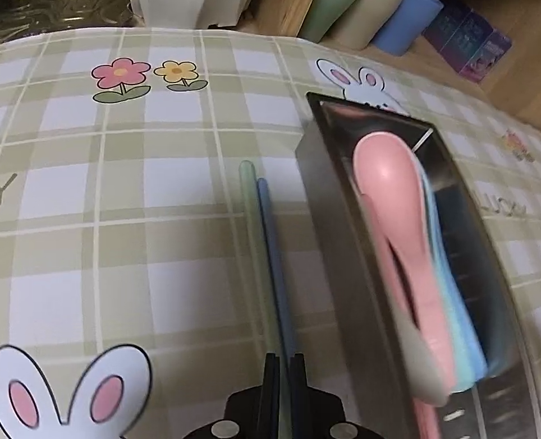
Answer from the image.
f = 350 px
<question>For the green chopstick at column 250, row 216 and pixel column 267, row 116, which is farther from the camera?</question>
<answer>Pixel column 267, row 116.</answer>
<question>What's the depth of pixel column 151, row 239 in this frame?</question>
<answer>15.1 cm.</answer>
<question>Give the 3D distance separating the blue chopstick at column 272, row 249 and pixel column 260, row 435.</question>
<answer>10.0 cm.</answer>
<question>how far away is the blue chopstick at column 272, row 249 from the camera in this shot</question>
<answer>16.5 cm.</answer>
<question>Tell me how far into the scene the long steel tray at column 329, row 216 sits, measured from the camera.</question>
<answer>16.1 cm.</answer>
